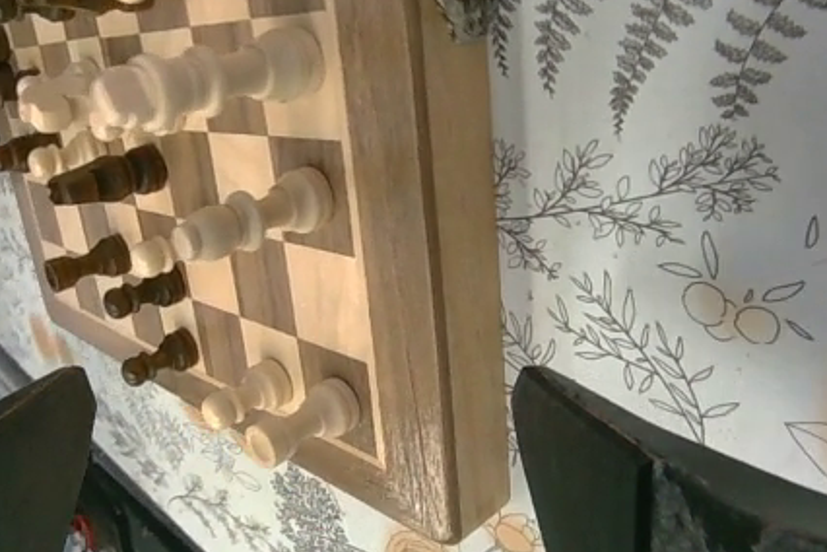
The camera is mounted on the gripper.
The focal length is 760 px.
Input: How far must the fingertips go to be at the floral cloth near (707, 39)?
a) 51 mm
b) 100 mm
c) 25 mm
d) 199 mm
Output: b)
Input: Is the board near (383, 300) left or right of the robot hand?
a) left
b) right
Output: b)
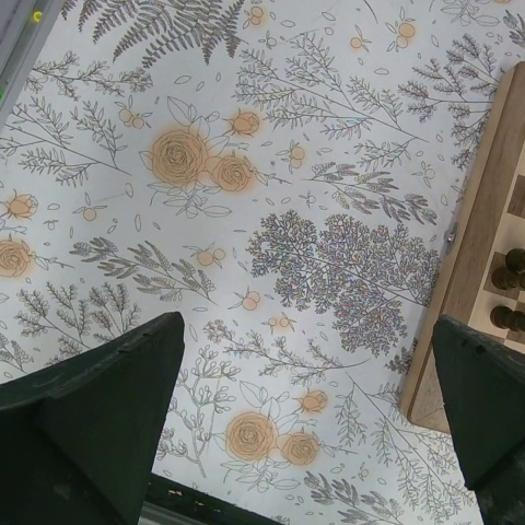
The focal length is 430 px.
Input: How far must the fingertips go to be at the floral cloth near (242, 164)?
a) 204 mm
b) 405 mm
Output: a)
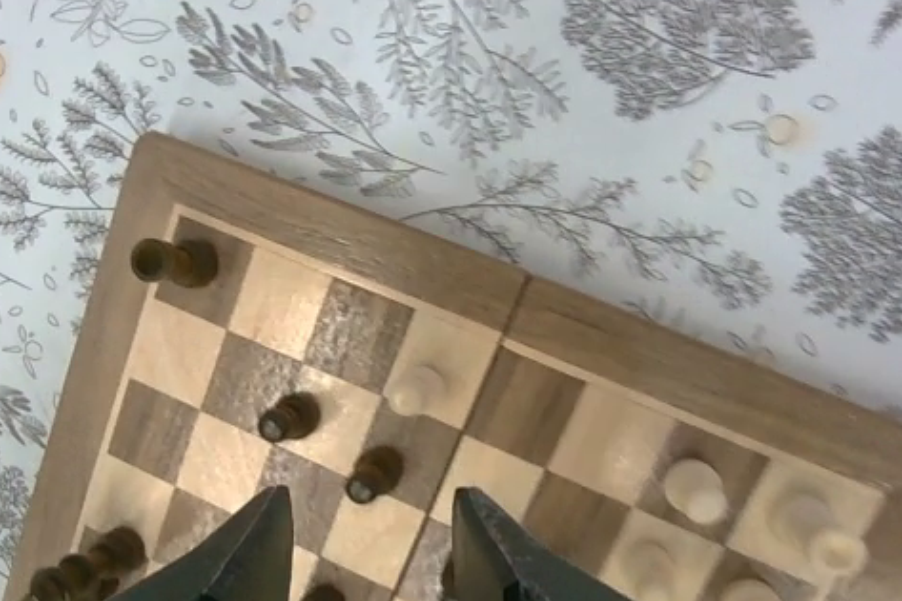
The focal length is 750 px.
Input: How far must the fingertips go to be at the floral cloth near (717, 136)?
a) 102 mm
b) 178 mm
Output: b)
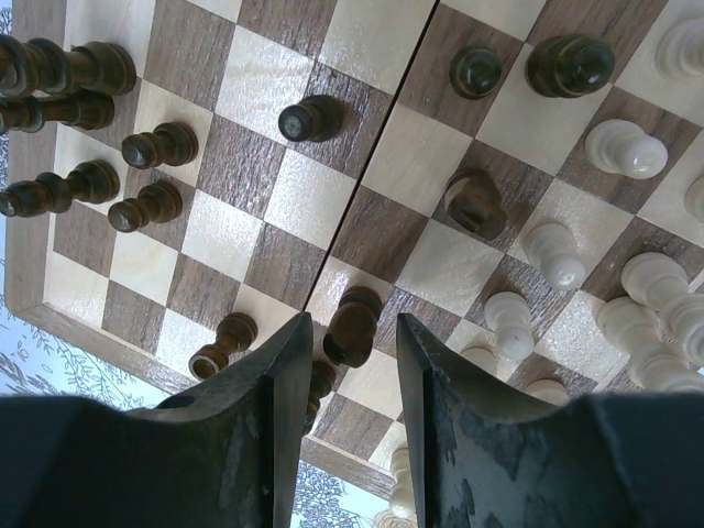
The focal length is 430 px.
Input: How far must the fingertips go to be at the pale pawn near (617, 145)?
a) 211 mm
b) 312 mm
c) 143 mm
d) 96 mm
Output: d)
